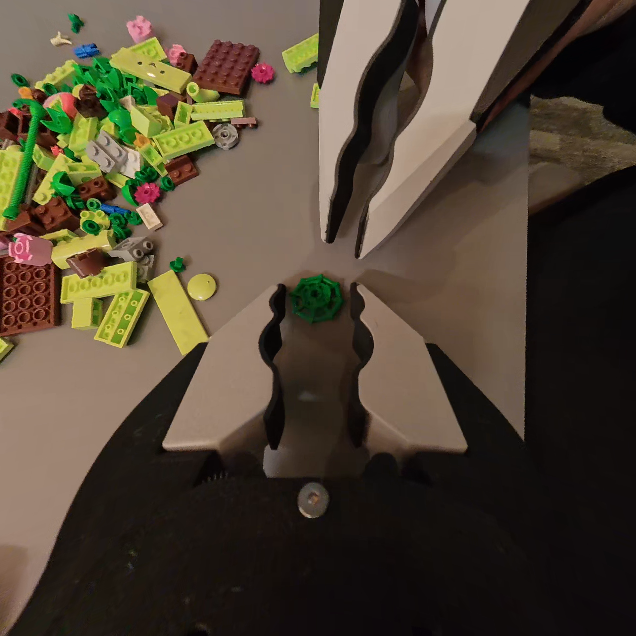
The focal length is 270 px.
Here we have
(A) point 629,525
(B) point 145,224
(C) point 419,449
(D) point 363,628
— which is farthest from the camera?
(B) point 145,224

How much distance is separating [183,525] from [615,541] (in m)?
0.17

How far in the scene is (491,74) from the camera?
86mm

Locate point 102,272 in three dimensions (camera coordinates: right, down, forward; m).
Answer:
(-0.118, -0.025, 0.146)

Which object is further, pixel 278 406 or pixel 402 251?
pixel 402 251

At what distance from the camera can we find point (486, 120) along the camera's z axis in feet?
0.35

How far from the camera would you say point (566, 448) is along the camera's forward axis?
13.1 centimetres

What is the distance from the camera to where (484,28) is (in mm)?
84

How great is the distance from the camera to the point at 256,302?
121 mm

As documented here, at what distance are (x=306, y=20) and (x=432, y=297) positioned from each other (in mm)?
224

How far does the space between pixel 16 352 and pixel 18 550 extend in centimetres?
9.6

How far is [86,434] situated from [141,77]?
8.52 inches

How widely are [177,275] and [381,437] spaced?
0.14m

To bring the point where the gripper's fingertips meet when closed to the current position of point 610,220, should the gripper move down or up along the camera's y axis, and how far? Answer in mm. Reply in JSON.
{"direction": "up", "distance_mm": 43}

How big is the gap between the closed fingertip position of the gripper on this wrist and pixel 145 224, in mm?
109

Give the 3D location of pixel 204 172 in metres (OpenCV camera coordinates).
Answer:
(-0.072, -0.093, 0.170)

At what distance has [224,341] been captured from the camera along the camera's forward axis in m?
0.10

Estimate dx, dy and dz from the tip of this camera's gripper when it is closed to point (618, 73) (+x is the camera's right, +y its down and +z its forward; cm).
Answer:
(18.8, -13.8, 1.4)

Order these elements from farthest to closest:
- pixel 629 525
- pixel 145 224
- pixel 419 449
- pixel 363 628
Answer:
pixel 145 224 → pixel 629 525 → pixel 419 449 → pixel 363 628

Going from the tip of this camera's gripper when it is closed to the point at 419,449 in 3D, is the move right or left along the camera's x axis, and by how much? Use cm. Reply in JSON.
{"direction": "right", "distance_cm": 2.4}

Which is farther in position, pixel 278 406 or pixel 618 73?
pixel 618 73

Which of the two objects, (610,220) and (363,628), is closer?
(363,628)

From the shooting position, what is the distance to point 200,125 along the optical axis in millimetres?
166

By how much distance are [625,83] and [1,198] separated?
38.8 cm

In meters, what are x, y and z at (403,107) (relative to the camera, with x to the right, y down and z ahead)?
(0.057, -0.141, 0.178)

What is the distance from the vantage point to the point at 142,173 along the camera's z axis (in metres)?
0.16

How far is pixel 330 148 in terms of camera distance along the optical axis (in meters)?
0.12
